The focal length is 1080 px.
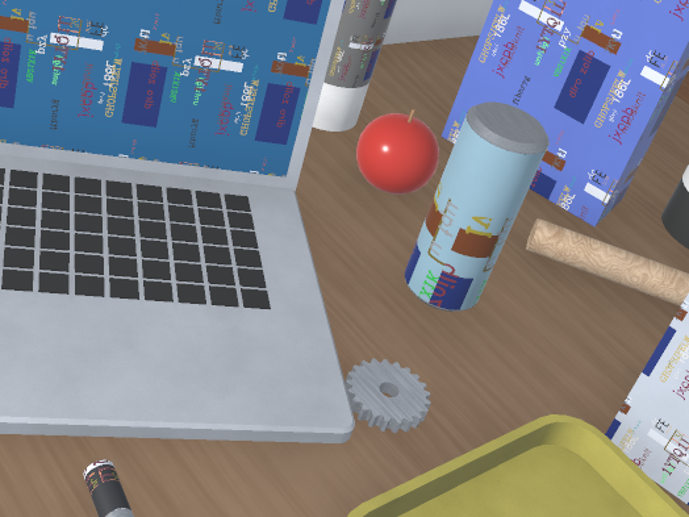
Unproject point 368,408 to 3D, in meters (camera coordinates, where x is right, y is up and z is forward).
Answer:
(0.014, -0.083, 0.606)

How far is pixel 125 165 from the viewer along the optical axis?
71.3 centimetres

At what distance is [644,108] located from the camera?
0.785 metres

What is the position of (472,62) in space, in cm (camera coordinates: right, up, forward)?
(10.1, 15.5, 84.9)

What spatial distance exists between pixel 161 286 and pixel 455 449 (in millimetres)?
193

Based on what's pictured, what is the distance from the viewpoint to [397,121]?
2.545 feet

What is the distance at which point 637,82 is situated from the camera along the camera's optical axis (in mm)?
781

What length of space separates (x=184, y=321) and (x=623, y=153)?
0.375 meters

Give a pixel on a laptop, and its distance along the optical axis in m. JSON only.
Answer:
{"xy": [108, 140], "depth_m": 0.700}

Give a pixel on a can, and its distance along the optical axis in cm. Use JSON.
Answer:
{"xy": [475, 205], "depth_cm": 65.5}

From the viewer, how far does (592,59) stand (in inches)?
31.22

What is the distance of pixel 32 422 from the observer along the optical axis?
0.534 m

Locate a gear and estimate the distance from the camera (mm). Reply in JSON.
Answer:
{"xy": [383, 407], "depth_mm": 610}

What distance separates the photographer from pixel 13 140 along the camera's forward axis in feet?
2.254

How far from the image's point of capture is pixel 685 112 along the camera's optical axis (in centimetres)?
107.6
